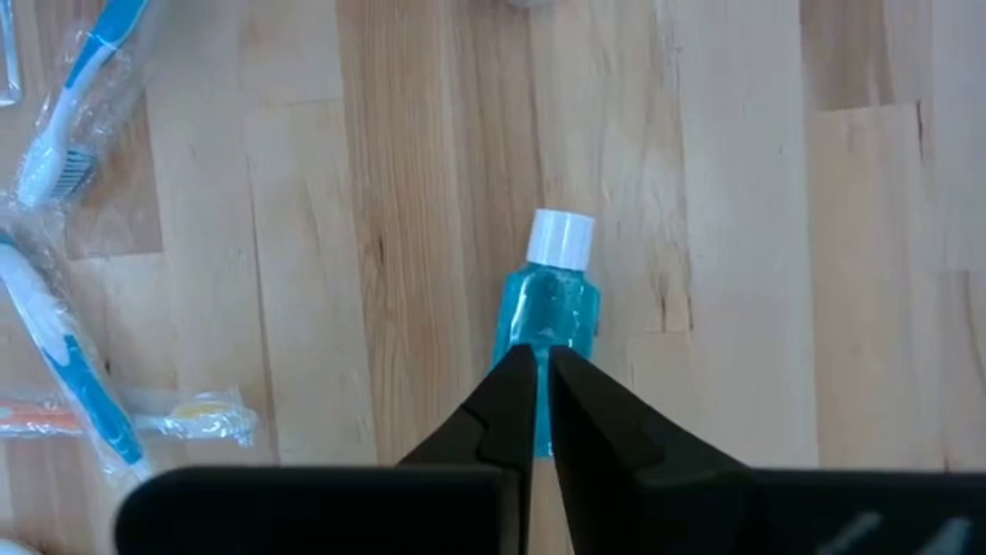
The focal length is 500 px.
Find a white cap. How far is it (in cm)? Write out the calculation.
Location: (560, 245)
Edges: (530, 234), (590, 244)
Span in the image = √((590 − 530)² + (244 − 234)²) = 61 px
Real span ≈ 2.2 cm
Distance from the camera = focal length × real span ÷ span in the image = 500 × 2.2 ÷ 61 = 18.0 cm
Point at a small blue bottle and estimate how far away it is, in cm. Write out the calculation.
Location: (549, 306)
Edges: (498, 323), (592, 341)
Span in the image = √((592 − 498)² + (341 − 323)²) = 96 px
Real span ≈ 3.5 cm
Distance from the camera = focal length × real span ÷ span in the image = 500 × 3.5 ÷ 96 = 18.2 cm
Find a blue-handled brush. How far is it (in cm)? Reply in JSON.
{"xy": [56, 170], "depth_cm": 20.2}
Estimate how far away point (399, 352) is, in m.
0.206
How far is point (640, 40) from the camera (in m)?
0.188
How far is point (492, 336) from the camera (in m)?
0.202
